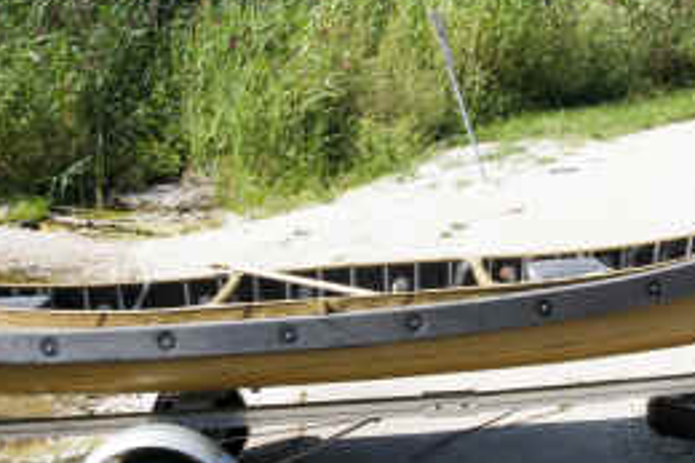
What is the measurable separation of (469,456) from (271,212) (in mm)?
6679

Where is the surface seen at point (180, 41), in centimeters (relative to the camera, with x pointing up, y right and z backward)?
(241, -211, -1482)

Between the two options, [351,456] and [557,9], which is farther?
[557,9]

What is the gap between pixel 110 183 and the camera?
1399 centimetres

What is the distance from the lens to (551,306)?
4.56 metres

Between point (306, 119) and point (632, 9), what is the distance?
591 cm

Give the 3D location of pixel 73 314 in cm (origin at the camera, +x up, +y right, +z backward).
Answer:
(-33, -110, -476)

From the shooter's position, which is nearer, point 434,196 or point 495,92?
point 434,196

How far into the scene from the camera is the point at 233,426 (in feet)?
16.6

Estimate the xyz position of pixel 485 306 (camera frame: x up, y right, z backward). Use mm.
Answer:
(-293, 543, -4543)

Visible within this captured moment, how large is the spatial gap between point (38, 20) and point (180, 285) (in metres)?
9.83

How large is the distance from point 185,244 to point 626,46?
7.61 meters

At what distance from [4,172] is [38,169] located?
1.25 ft

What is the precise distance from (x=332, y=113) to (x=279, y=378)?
8866 millimetres

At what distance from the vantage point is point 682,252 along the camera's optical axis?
212 inches

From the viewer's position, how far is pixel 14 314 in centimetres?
476

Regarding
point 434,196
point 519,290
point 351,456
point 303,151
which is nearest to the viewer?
point 519,290

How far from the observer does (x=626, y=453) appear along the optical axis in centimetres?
545

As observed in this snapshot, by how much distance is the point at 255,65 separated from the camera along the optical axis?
13.4 m

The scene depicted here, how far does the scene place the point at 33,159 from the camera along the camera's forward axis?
44.9 feet

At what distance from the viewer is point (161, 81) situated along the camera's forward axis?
14.6 meters

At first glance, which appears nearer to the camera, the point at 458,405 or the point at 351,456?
the point at 458,405

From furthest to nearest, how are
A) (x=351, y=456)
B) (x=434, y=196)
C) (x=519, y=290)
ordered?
(x=434, y=196)
(x=351, y=456)
(x=519, y=290)
